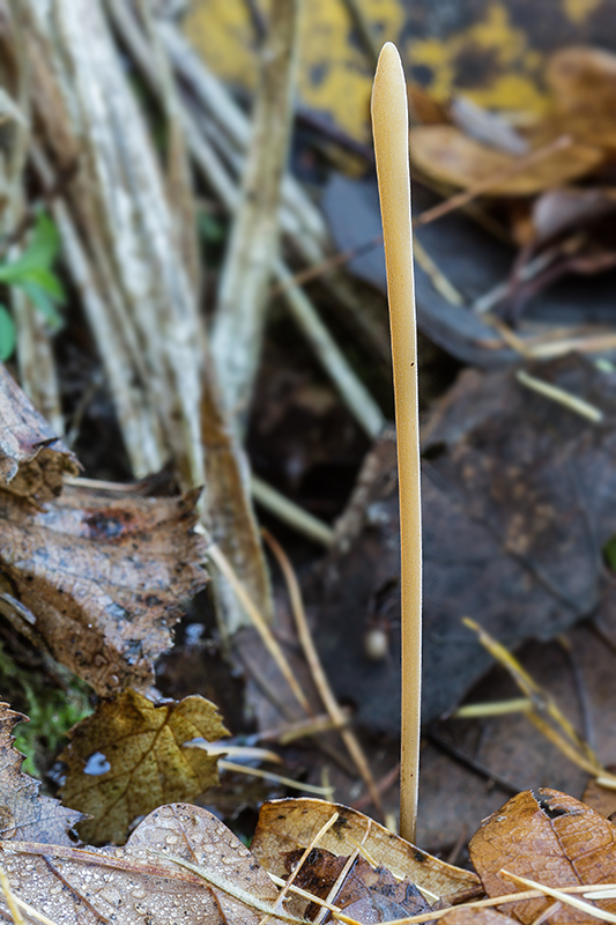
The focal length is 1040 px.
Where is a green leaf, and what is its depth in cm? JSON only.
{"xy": [42, 244], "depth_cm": 19.8}
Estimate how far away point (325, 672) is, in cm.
18.5
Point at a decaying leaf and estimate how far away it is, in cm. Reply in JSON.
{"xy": [347, 838], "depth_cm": 13.5}
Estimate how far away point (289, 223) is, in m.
0.24
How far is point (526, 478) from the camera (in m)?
0.19
